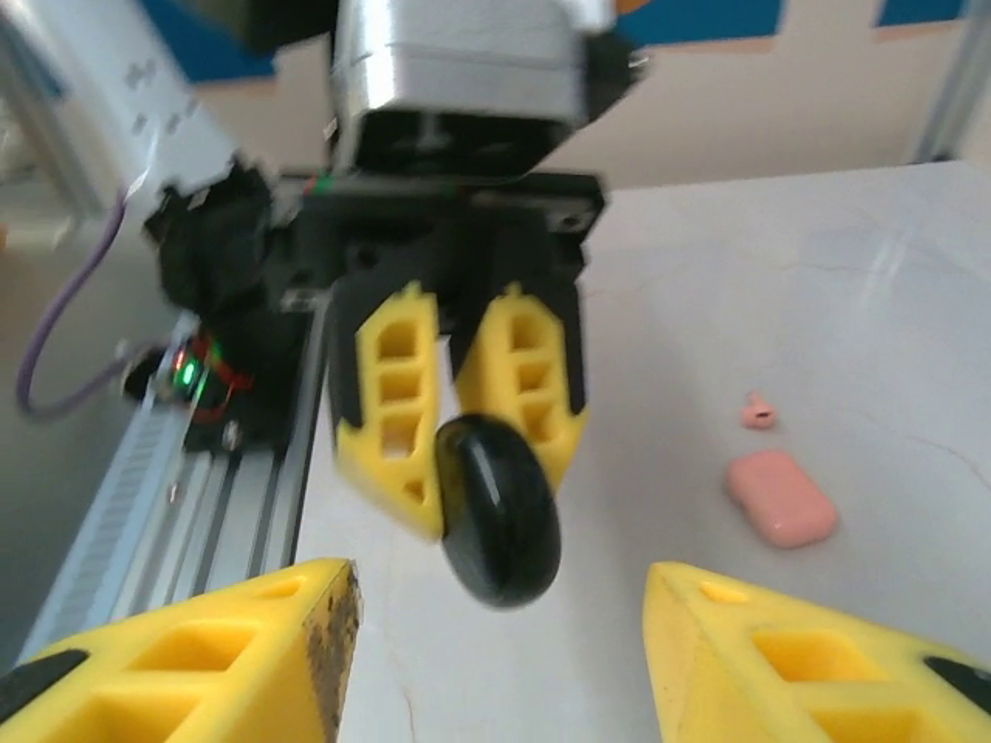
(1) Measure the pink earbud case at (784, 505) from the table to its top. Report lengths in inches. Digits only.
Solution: 0.8
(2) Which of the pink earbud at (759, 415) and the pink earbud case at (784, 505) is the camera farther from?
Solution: pink earbud
